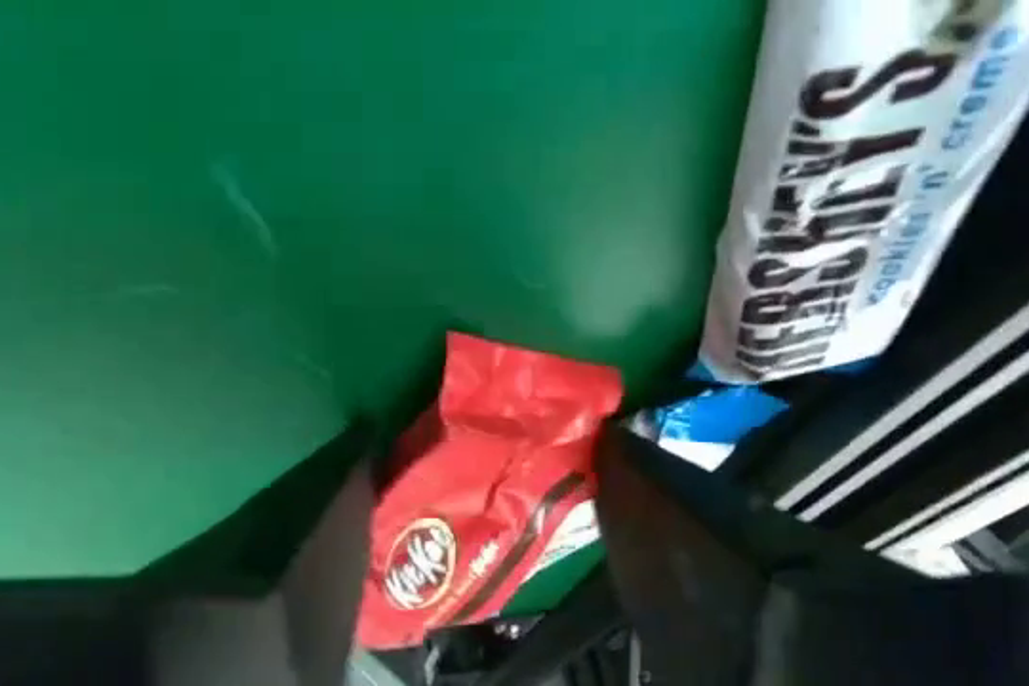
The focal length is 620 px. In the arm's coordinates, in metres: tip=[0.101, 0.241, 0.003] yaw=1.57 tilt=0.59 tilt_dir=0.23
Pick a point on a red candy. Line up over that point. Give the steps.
Red candy: at (492, 484)
Where the gripper would land: (495, 451)
Gap right in the image ≈ -0.001 m
Gap up in the image ≈ -0.003 m
Image right, in the arm's axes = (cos(yaw), sin(yaw)) = (cos(1.57), sin(1.57)) = (0.001, 1.000)
Image up, in the arm's axes = (-sin(yaw), cos(yaw)) = (-1.000, 0.001)
Move = gap right × image right + gap up × image up = -0.001 × (0.001, 1.000) + (-0.003) × (-1.000, 0.001) = (0.003, -0.001) m
Goal = tip + move = (0.101, 0.241) + (0.003, -0.001) = (0.104, 0.240) m
Length of the move = √(0.003² + (-0.001)²) = 0.003 m
Lined up before the move (within 0.02 m)? 0.003 < 0.02, so yes
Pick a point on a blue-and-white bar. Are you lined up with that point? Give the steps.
Blue-and-white bar: at (852, 201)
Where the gripper would land: (495, 451)
Gap right in the image ≈ 0.042 m
Gap up in the image ≈ 0.049 m
Image right, in the arm's axes = (cos(yaw), sin(yaw)) = (cos(1.57), sin(1.57)) = (0.001, 1.000)
Image up, in the arm's axes = (-sin(yaw), cos(yaw)) = (-1.000, 0.001)
Move = gap right × image right + gap up × image up = 0.042 × (0.001, 1.000) + 0.049 × (-1.000, 0.001) = (-0.049, 0.042) m
Goal = tip + move = (0.101, 0.241) + (-0.049, 0.042) = (0.052, 0.283) m
Length of the move = √((-0.049)² + 0.042²) = 0.065 m
Lined up (within 0.02 m)? 0.065 ≥ 0.02, so no
